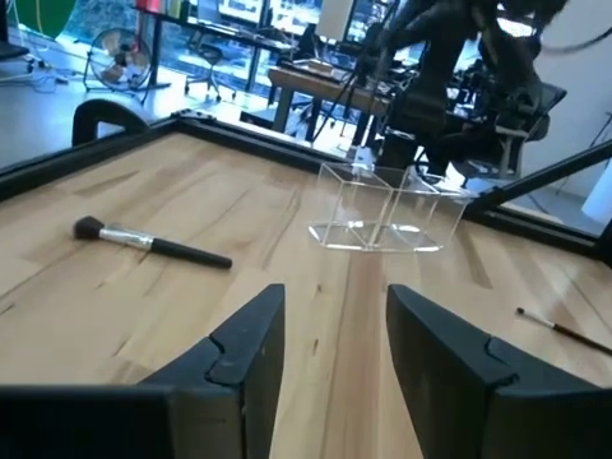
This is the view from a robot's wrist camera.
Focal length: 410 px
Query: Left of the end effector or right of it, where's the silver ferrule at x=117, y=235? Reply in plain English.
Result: In the photo, the silver ferrule at x=117, y=235 is found to the left of the gripper.
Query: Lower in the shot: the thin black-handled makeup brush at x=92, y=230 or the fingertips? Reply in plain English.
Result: The fingertips are lower in the shot.
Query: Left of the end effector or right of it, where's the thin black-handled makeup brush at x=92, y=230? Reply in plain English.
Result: In the photo, the thin black-handled makeup brush at x=92, y=230 is found to the left of the gripper.
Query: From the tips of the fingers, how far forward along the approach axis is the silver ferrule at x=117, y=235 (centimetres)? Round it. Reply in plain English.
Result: The gripper's remaining advance to be level with the silver ferrule at x=117, y=235 is 25 centimetres.
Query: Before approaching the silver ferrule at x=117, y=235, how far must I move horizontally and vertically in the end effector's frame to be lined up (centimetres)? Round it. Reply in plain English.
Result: The in-plane displacement from the gripper axis to the silver ferrule at x=117, y=235 amounts to 17 centimetres to the left and 7 centimetres down.
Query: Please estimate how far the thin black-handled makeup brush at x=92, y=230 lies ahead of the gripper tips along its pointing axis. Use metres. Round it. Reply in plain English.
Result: Looking down the gripper's axis, the fingertips are behind the thin black-handled makeup brush at x=92, y=230 by 0.24 metres.
